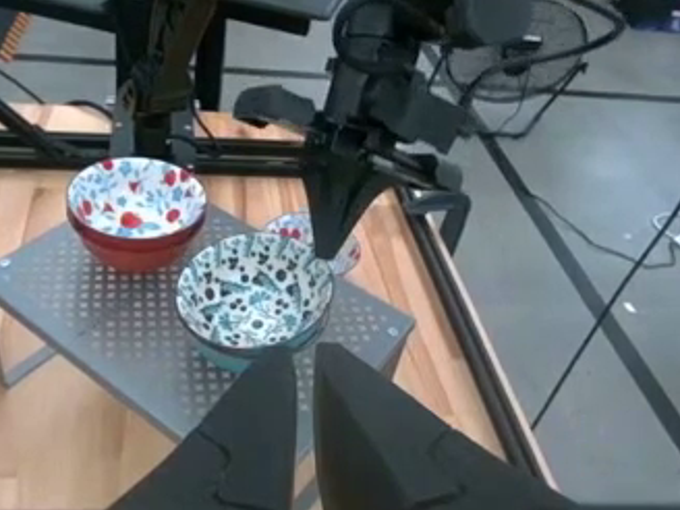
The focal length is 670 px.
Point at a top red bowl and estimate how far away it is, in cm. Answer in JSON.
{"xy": [135, 200], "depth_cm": 59.5}
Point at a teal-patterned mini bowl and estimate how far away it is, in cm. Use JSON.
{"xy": [256, 282], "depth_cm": 50.0}
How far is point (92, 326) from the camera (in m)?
0.55
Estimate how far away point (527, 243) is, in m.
2.32
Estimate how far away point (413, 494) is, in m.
0.06
